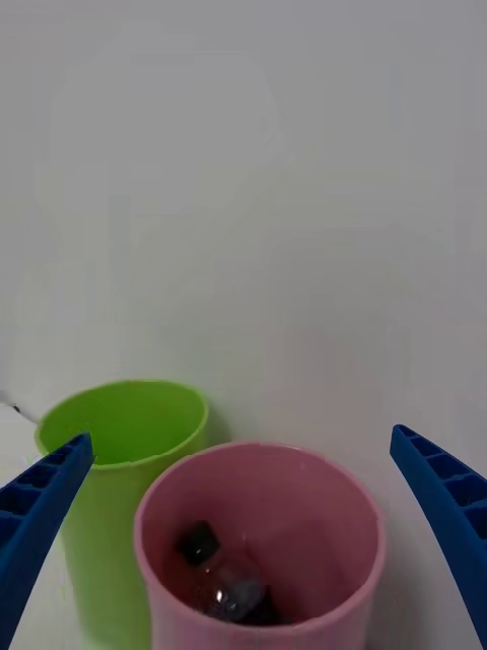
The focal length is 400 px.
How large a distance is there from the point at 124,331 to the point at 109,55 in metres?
0.316

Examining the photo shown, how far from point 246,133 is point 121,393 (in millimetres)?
305

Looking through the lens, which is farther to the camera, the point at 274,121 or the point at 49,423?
the point at 49,423

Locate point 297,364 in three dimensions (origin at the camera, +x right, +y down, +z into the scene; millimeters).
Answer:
(54, 33, 368)

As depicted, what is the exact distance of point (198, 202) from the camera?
1.294 feet

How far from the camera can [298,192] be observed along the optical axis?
0.326 meters

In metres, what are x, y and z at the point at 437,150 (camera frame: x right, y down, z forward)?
(0.130, -0.116, 0.258)

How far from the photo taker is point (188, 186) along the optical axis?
39.8 cm

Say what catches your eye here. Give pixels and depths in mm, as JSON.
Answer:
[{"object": "pink bin", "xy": [305, 488], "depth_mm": 336}, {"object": "PET bottle", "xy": [228, 588], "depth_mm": 322}]

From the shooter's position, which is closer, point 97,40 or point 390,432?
point 390,432

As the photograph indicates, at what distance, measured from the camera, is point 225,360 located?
425 millimetres

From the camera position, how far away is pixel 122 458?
1.544ft

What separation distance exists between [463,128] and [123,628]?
0.519m

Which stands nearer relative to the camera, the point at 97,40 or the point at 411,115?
the point at 411,115

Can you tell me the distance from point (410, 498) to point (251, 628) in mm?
196

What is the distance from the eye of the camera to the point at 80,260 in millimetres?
556

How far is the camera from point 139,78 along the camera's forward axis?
0.402m

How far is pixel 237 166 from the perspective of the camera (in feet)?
1.167
